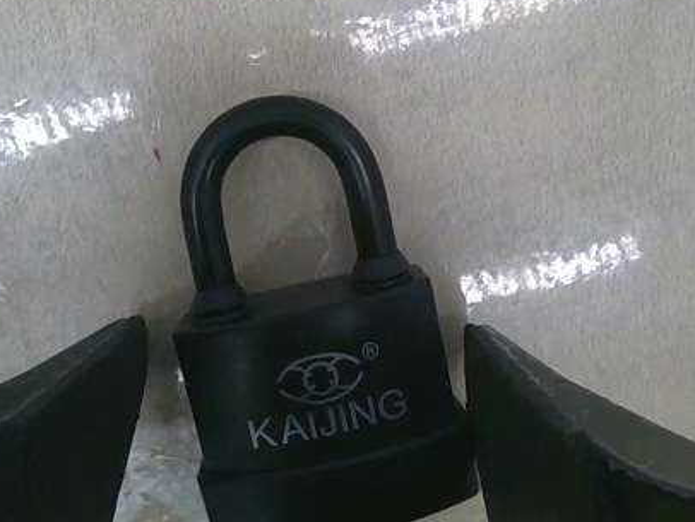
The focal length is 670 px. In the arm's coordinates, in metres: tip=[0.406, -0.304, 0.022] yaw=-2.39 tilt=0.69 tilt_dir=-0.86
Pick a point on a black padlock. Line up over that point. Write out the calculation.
Black padlock: pixel (331, 418)
Where the gripper would land: (302, 336)
Error right in the picture ≈ 0.005 m
Error up in the picture ≈ -0.010 m
Picture right, in the arm's axes = (cos(yaw), sin(yaw)) = (cos(-2.39), sin(-2.39)) = (-0.731, -0.683)
Picture up, in the arm's axes = (-sin(yaw), cos(yaw)) = (0.683, -0.731)
Move = error right · picture right + error up · picture up = 0.005 · (-0.731, -0.683) + (-0.010) · (0.683, -0.731) = (-0.010, 0.004) m
Goal = tip + move = (0.406, -0.304) + (-0.010, 0.004) = (0.396, -0.300) m
Length of the move = √((-0.010)² + 0.004²) = 0.011 m
Lined up before the move (within 0.02 m)? 0.011 < 0.02, so yes
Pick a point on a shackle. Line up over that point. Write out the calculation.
Shackle: pixel (273, 117)
Where the gripper would land: (302, 336)
Error right in the picture ≈ -0.007 m
Error up in the picture ≈ 0.047 m
Picture right, in the arm's axes = (cos(yaw), sin(yaw)) = (cos(-2.39), sin(-2.39)) = (-0.731, -0.683)
Picture up, in the arm's axes = (-sin(yaw), cos(yaw)) = (0.683, -0.731)
Move = error right · picture right + error up · picture up = -0.007 · (-0.731, -0.683) + 0.047 · (0.683, -0.731) = (0.037, -0.030) m
Goal = tip + move = (0.406, -0.304) + (0.037, -0.030) = (0.443, -0.334) m
Length of the move = √(0.037² + (-0.030)²) = 0.048 m
Lined up before the move (within 0.02 m)? 0.048 ≥ 0.02, so no
